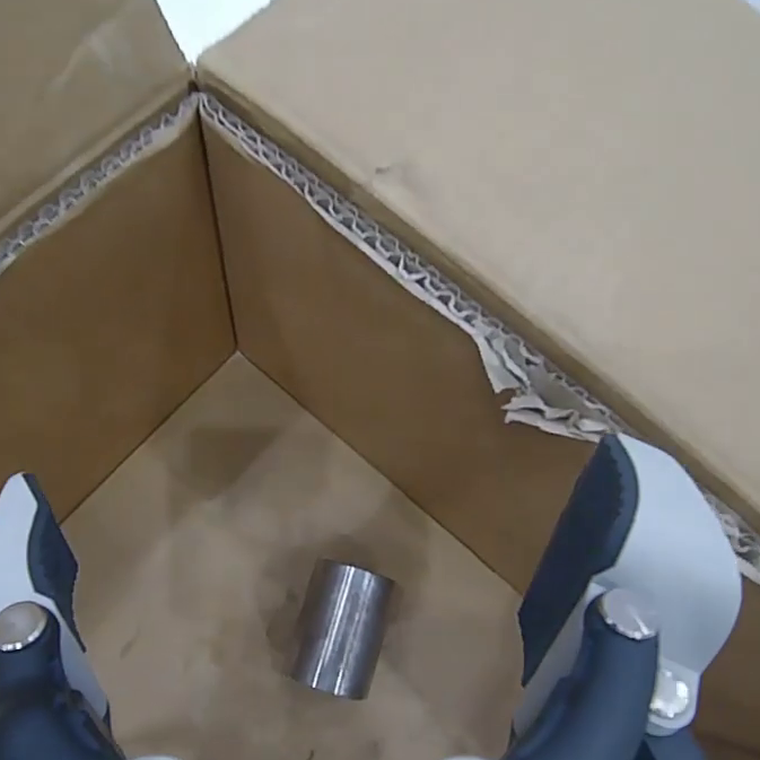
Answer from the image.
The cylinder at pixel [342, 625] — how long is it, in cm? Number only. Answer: 5.0
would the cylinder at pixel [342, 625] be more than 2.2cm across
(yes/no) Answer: yes
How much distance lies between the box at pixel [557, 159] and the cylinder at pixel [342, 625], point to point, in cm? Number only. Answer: 18.1
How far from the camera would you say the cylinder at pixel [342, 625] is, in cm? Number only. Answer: 22.3
